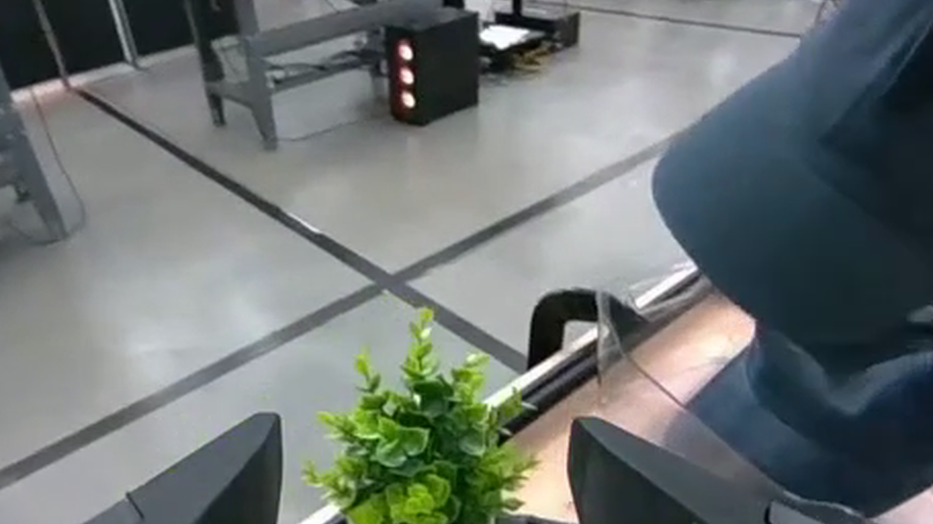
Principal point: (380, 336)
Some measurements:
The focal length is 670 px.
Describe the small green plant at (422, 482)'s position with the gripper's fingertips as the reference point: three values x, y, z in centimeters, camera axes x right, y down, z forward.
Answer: (1.2, 5.6, 23.0)
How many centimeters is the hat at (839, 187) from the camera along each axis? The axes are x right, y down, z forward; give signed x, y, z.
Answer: (22.4, -7.2, 31.9)
